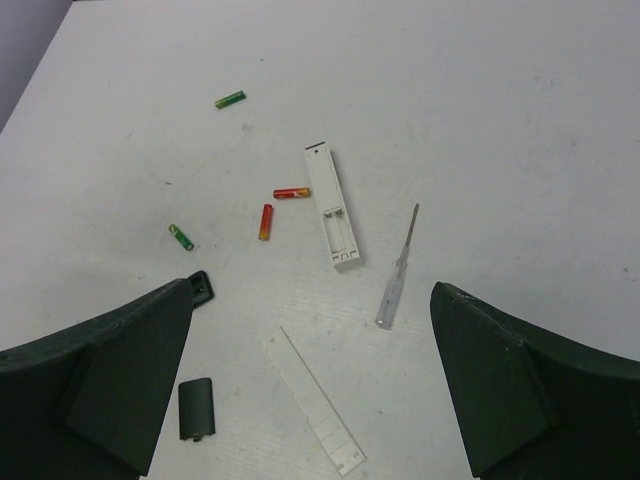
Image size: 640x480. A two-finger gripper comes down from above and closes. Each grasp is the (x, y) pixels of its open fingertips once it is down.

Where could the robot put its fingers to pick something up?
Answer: [[312, 211], [354, 198]]

